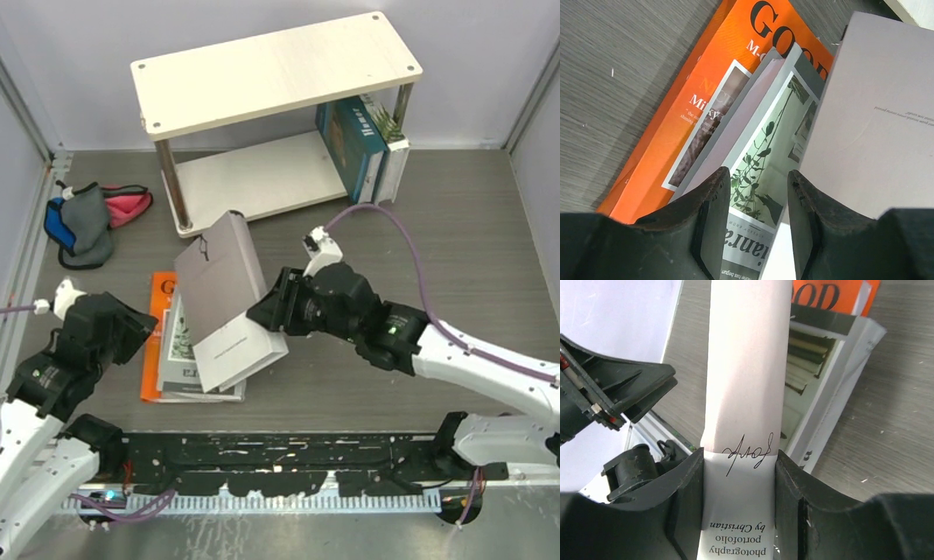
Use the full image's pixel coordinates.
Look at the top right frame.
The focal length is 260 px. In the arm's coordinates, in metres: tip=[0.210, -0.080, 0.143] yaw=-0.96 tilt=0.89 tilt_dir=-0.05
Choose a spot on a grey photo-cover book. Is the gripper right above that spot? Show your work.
Grey photo-cover book: at (766, 135)
Where the gripper would land: (688, 143)
Error right in the picture ≈ 0.057 m
Error up in the picture ≈ 0.006 m
Picture right, in the arm's axes = (cos(yaw), sin(yaw)) = (cos(-0.96), sin(-0.96)) = (0.574, -0.819)
Picture up, in the arm's axes = (-sin(yaw), cos(yaw)) = (0.819, 0.574)
Move = error right * picture right + error up * picture up = 0.057 * (0.574, -0.819) + 0.006 * (0.819, 0.574) = (0.038, -0.043) m
Goal = tip + move = (0.210, -0.080) + (0.038, -0.043) = (0.248, -0.123) m
Distance to move = sqrt(0.038^2 + (-0.043)^2) = 0.057 m
Lined up (within 0.02 m)? 0.057 >= 0.02, so no
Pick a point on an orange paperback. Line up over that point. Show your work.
Orange paperback: at (683, 106)
Where the gripper would land: (688, 143)
Error right in the picture ≈ -0.004 m
Error up in the picture ≈ 0.033 m
Picture right, in the arm's axes = (cos(yaw), sin(yaw)) = (cos(-0.96), sin(-0.96)) = (0.574, -0.819)
Picture up, in the arm's axes = (-sin(yaw), cos(yaw)) = (0.819, 0.574)
Move = error right * picture right + error up * picture up = -0.004 * (0.574, -0.819) + 0.033 * (0.819, 0.574) = (0.025, 0.022) m
Goal = tip + move = (0.210, -0.080) + (0.025, 0.022) = (0.235, -0.058) m
Distance to move = sqrt(0.025^2 + 0.022^2) = 0.033 m
Lined up before moving (within 0.02 m)? 0.033 >= 0.02, so no
